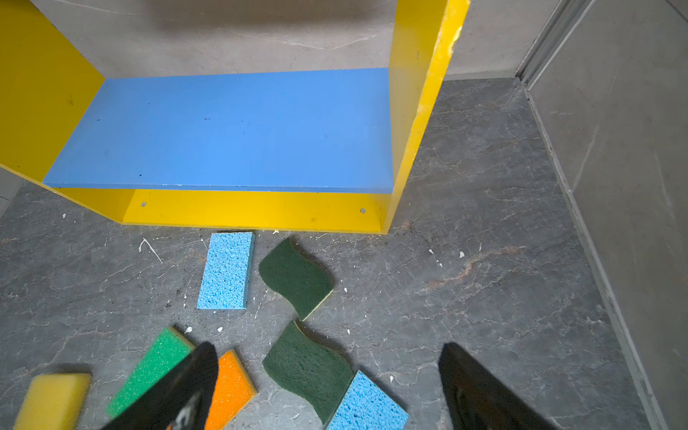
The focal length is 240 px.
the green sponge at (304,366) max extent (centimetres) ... 11.2
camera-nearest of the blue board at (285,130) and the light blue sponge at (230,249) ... blue board
